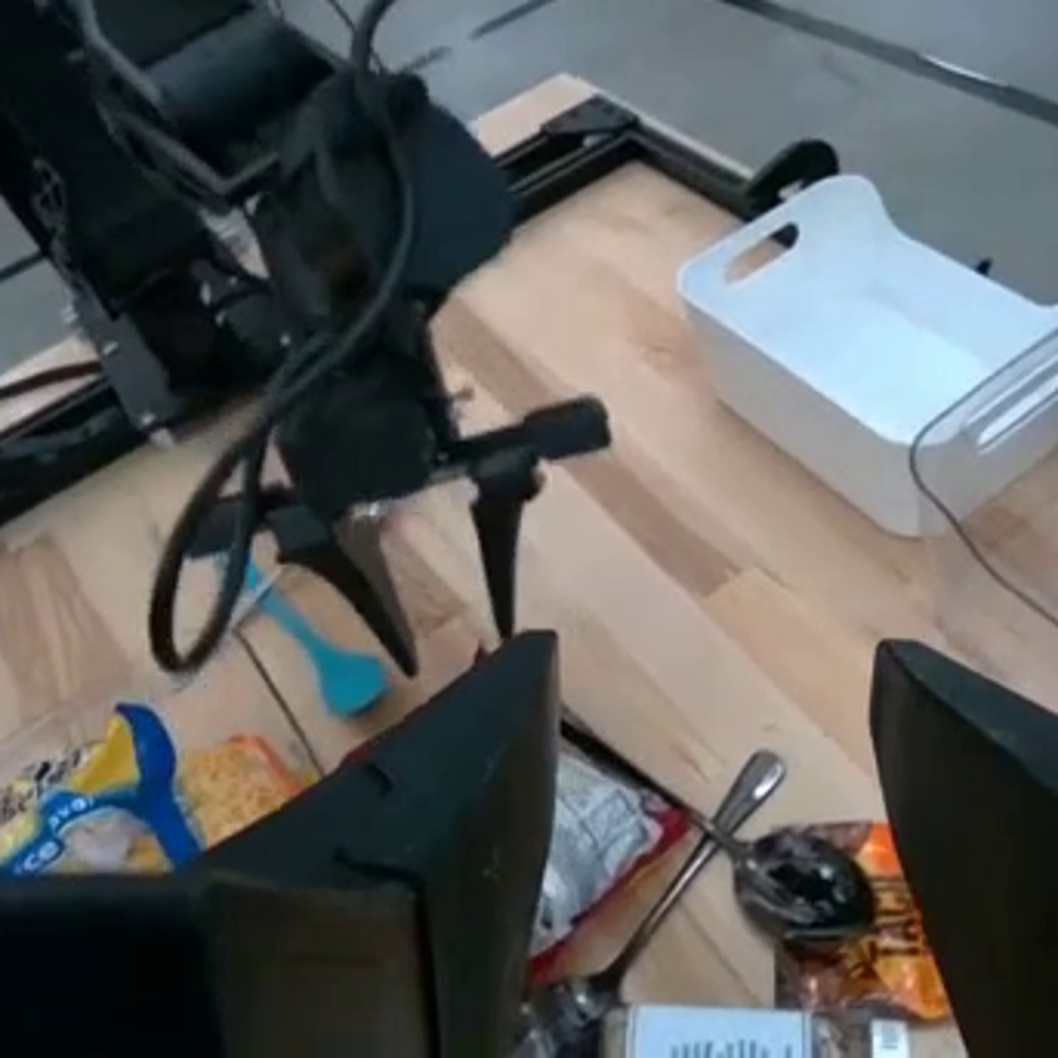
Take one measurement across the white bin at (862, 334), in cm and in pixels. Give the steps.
Actual span ≈ 21.8 cm
Edge pixels: (692, 262), (1053, 442)
Apparent span = √((1053 − 692)² + (442 − 262)²) = 403 px
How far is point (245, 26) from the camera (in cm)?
37.3
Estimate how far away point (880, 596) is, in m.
0.499
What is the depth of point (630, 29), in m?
2.978
